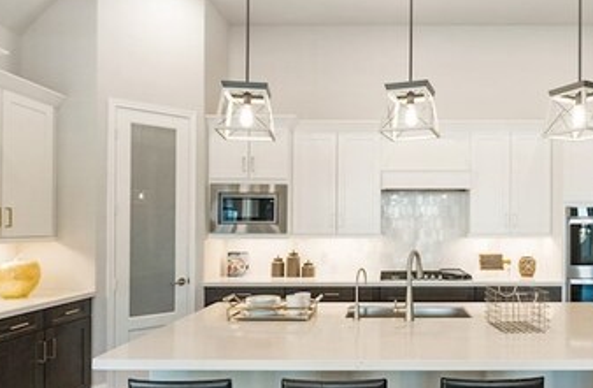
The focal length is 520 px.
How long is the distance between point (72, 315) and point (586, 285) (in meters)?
4.46

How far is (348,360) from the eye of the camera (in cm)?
200

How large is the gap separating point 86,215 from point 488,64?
419 centimetres

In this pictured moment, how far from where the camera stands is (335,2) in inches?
204

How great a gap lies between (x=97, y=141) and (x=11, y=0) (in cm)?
122

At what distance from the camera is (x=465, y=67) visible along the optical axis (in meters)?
5.51

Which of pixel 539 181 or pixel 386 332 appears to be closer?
pixel 386 332

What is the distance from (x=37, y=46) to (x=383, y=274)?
3.63 meters

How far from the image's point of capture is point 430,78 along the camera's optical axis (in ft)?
18.2

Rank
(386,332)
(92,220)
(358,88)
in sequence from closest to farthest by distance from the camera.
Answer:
(386,332)
(92,220)
(358,88)

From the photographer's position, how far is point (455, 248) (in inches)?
206

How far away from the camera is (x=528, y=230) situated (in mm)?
4825

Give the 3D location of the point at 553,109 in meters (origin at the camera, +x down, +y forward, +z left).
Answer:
(-0.89, 5.04, -2.68)

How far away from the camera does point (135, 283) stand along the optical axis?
4.80 m

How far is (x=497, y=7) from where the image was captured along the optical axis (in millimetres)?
5014

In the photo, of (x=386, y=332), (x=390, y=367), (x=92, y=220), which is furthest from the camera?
(x=92, y=220)

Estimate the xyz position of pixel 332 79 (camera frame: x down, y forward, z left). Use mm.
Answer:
(-1223, 5719, -432)

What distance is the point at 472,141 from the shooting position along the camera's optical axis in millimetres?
5014

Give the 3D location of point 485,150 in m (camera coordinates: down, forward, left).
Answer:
(-0.45, 4.98, -1.91)

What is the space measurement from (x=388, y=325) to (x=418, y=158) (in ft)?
9.03

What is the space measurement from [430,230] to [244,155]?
2.04 m

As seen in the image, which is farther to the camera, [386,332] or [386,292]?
[386,292]

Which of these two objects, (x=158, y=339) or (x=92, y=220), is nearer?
(x=158, y=339)
